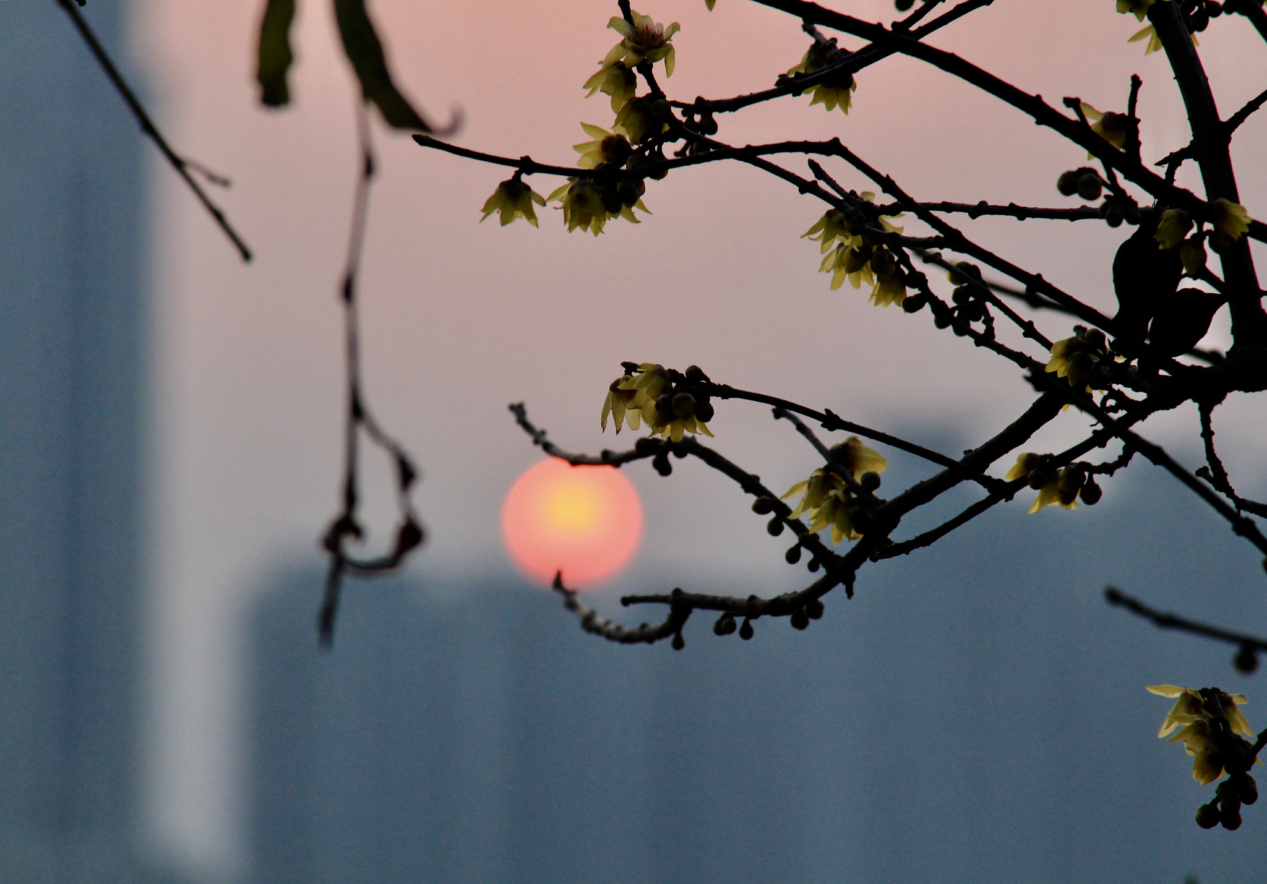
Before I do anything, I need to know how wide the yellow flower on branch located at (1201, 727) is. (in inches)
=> About 1.4 in.
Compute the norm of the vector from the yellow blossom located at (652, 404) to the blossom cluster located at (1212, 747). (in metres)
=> About 0.228 m.
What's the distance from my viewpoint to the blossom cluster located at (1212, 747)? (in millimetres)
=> About 481 mm.
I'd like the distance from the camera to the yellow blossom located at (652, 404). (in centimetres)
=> About 49.4 cm.
